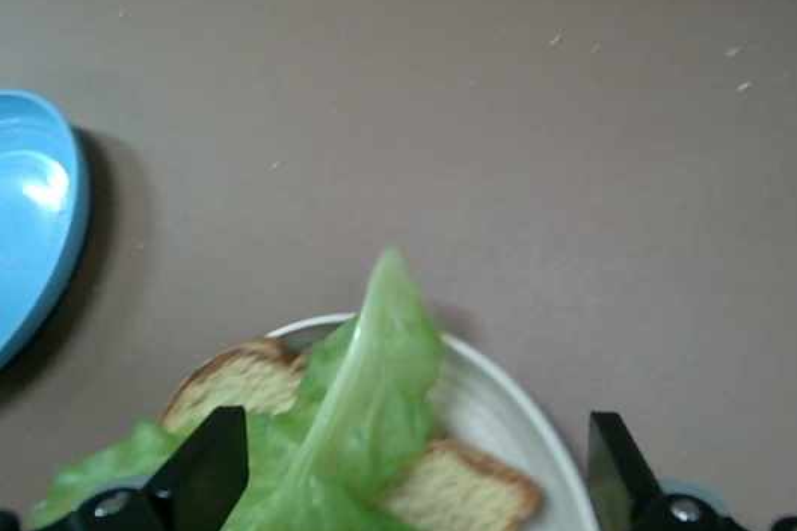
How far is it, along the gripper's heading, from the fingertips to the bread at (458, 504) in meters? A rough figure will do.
0.04 m.

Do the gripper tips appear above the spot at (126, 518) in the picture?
Yes.

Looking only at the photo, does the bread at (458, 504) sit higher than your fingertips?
No.

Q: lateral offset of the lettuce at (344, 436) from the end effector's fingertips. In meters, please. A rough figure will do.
0.03 m to the left.

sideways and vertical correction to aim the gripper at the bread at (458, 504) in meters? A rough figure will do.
0.01 m to the right; 0.05 m down.

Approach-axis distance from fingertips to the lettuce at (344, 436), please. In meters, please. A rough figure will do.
0.03 m.

